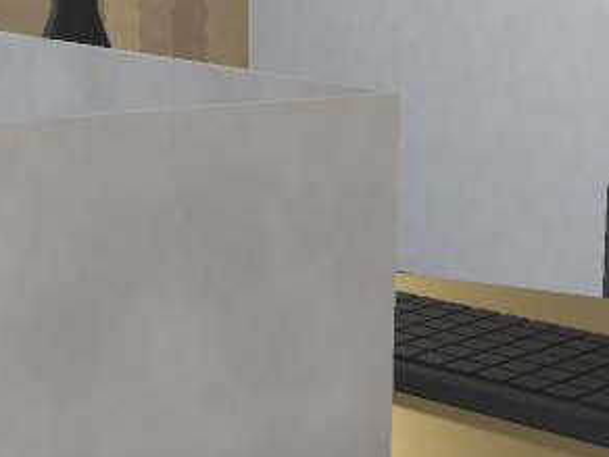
closer one (the spot at (366, 299), the spot at (28, 266)):
spot at (28, 266)
distance camera to the spot at (159, 418) (inches):
24.0
the spot at (132, 234) camera range (inches):
23.2
spatial distance the spot at (28, 266) to the spot at (366, 299) (inches):
6.1
camera depth of the spot at (416, 326) (inches):
35.1
the spot at (391, 230) distance from lens (inches):
25.9
